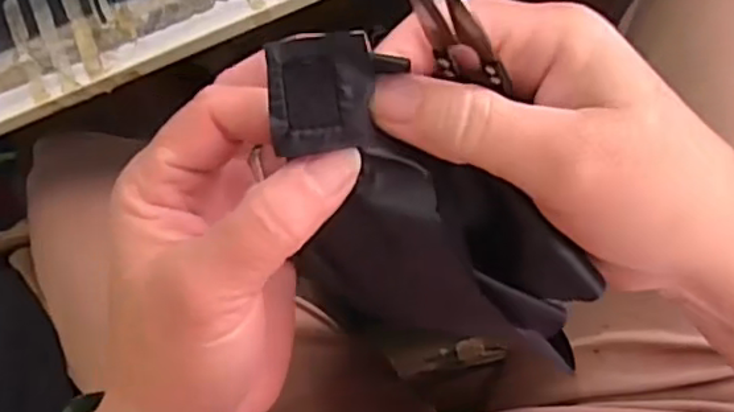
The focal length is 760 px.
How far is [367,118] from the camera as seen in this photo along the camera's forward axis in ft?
0.700

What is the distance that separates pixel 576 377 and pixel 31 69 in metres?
0.364

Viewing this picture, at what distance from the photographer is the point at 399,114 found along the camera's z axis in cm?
21.3

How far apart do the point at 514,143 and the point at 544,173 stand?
12 mm

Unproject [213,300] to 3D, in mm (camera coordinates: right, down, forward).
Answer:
(-42, 26, 209)

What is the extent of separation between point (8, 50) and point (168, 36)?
3.73 inches

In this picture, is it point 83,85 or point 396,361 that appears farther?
point 396,361

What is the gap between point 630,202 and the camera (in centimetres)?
20.2

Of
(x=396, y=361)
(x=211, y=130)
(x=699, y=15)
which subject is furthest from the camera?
(x=396, y=361)

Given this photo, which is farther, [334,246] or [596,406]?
[596,406]

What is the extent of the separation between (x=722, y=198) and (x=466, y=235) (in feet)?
0.252

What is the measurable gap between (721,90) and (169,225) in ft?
1.204

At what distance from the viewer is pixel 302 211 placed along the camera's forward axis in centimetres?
21.2

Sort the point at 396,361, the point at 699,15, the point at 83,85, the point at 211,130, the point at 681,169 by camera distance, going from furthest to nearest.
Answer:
the point at 396,361
the point at 699,15
the point at 83,85
the point at 211,130
the point at 681,169

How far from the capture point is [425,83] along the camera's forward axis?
8.33 inches

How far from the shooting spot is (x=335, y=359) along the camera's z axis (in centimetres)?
50.7

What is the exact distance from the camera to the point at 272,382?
261mm

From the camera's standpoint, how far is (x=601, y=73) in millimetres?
211

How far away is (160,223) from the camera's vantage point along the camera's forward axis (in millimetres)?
228

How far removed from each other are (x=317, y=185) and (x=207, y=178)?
0.137ft

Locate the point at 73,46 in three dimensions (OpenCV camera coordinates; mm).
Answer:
(-164, -89, 423)

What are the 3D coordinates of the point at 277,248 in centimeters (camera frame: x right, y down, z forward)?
(-2.4, 1.2, 20.7)

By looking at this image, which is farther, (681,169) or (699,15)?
(699,15)
